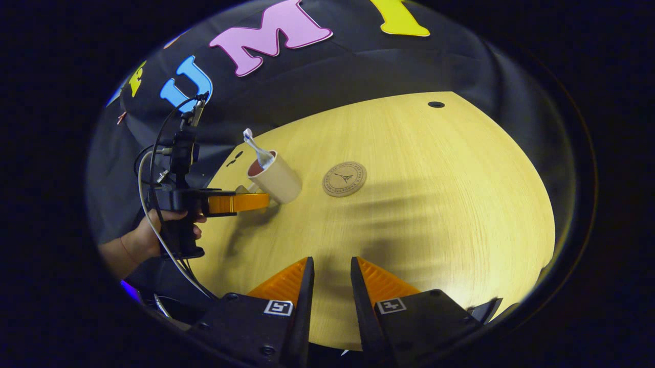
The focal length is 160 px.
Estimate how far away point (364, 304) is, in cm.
7.3
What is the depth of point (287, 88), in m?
0.473
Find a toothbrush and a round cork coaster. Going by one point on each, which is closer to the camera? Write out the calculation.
Toothbrush: at (264, 157), depth ≈ 26.5 cm
Round cork coaster: at (344, 179), depth ≈ 30.6 cm
Depths: 26.5 < 30.6
Closer: toothbrush
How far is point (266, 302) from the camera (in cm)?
6.7
